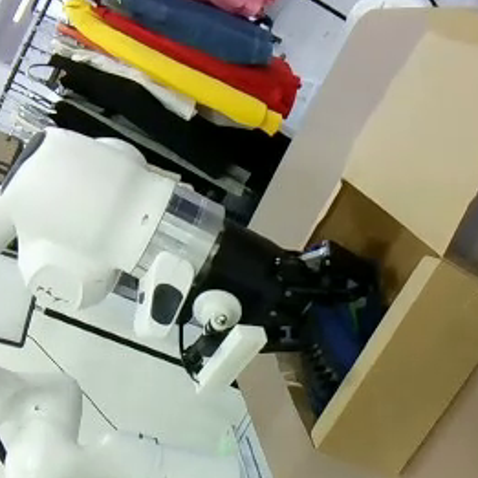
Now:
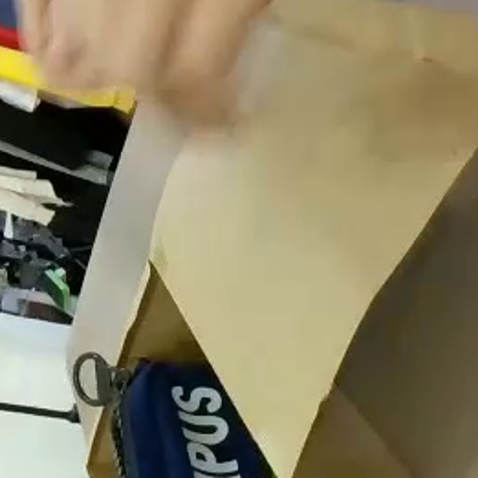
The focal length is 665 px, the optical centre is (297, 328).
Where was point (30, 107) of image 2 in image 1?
[187, 116]
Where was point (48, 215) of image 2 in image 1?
hidden
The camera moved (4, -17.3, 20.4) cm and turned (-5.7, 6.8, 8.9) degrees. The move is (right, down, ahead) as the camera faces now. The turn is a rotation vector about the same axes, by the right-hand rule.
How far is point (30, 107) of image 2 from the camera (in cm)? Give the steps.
Match in image 1: (187, 116)
Lens distortion: too large to triangulate
Depth ≈ 159.5 cm
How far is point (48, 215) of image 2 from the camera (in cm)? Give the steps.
Match in image 1: hidden, so can't triangulate
Depth ≈ 183.0 cm
